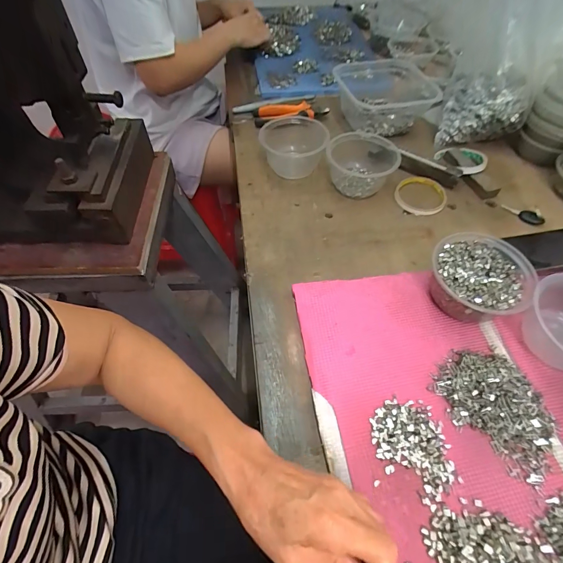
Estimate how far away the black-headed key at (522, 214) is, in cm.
54.3
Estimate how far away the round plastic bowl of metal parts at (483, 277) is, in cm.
42.2
